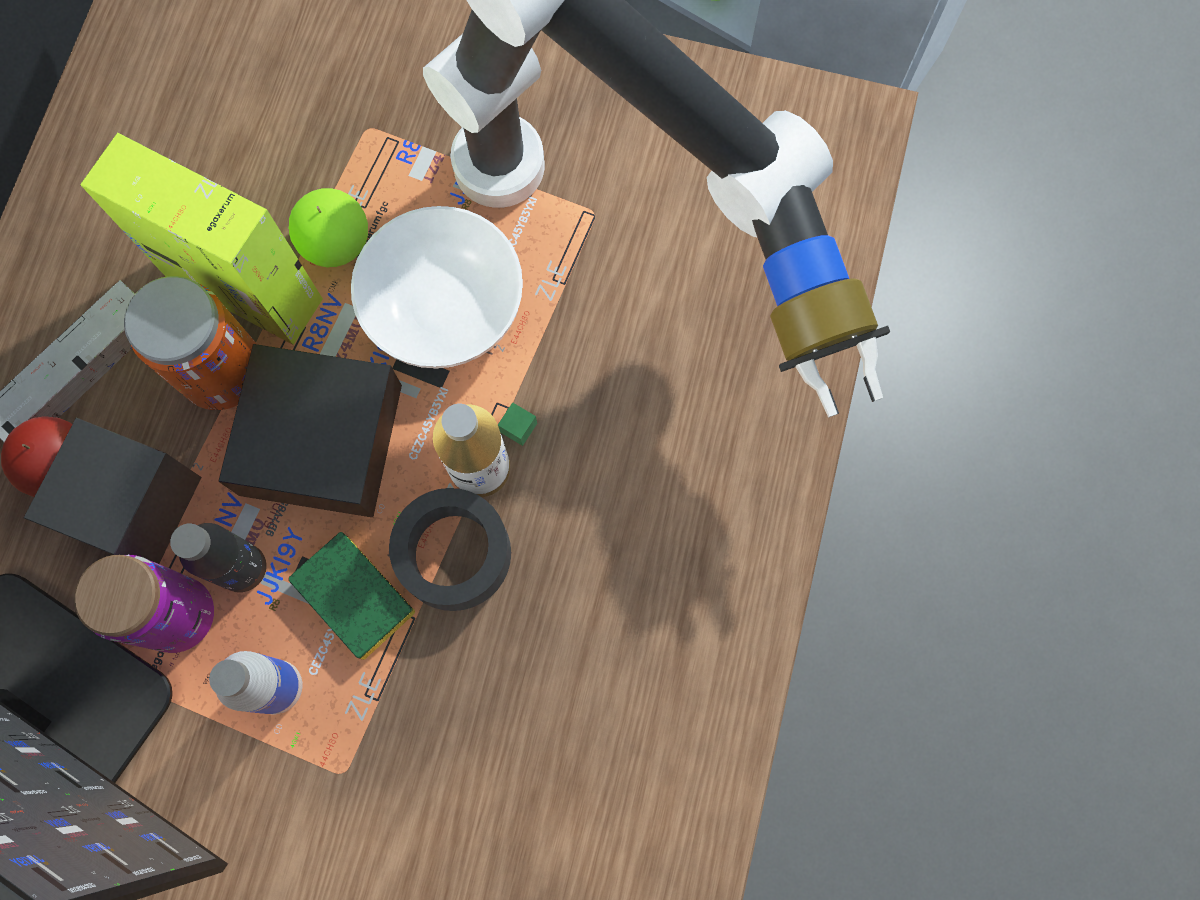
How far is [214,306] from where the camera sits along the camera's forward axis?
3.439 feet

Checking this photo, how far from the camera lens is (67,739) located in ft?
3.560

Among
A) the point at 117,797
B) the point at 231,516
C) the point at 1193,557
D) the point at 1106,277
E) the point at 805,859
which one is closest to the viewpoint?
the point at 117,797

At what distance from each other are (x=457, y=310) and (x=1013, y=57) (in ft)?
4.224

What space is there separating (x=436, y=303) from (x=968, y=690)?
3.374 feet

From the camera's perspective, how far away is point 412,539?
3.643 feet

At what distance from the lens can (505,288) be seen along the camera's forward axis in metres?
1.186

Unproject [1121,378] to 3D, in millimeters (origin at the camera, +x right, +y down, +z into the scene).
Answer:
(832, -114, 1849)

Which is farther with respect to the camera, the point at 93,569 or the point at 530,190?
the point at 530,190

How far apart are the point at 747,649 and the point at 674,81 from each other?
53.1cm

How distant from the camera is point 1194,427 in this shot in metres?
1.828

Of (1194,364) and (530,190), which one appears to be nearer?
(530,190)

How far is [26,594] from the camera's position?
111.9 cm

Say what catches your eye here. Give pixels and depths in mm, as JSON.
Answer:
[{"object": "jar", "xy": [143, 604], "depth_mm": 975}, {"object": "box", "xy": [311, 430], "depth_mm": 1101}]

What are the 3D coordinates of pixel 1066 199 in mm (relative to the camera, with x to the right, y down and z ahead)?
(776, -417, 1928)

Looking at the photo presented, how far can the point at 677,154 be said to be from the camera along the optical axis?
4.085ft

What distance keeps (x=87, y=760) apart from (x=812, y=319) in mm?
774

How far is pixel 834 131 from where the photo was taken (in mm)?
1251
